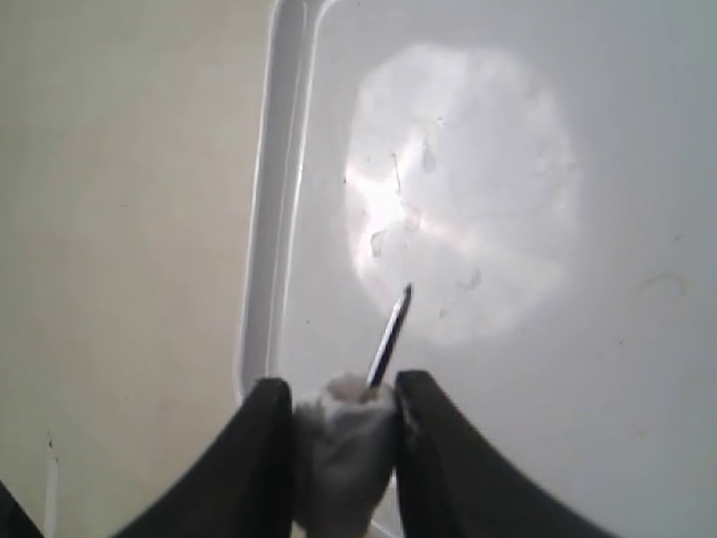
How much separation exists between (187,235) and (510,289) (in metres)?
0.19

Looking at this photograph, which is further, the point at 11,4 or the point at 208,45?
the point at 11,4

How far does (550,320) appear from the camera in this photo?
0.18m

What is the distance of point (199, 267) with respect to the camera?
314 millimetres

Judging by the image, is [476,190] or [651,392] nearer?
[651,392]

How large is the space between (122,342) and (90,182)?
0.11 m

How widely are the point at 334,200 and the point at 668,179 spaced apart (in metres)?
0.12

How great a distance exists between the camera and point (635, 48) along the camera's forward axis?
16.3 cm

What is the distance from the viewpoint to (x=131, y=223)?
0.36 metres

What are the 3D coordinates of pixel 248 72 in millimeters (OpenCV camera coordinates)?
(-48, -86, 282)

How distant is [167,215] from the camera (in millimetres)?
336

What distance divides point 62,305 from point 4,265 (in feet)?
0.42

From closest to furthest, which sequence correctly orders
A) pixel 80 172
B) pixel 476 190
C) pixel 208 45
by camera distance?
1. pixel 476 190
2. pixel 208 45
3. pixel 80 172

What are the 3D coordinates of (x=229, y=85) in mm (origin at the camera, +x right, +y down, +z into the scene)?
(-58, -83, 293)

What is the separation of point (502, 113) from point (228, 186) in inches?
5.76

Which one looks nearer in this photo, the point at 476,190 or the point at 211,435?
the point at 476,190

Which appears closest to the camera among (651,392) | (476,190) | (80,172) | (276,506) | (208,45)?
(276,506)

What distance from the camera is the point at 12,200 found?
513 millimetres

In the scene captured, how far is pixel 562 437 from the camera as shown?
0.18 m

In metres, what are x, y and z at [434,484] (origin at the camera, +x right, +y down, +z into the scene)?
(0.010, 0.027, 0.085)

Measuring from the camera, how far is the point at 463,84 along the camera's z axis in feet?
0.65

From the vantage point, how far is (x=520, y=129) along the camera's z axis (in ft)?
0.61

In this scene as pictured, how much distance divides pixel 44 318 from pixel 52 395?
5.5 cm
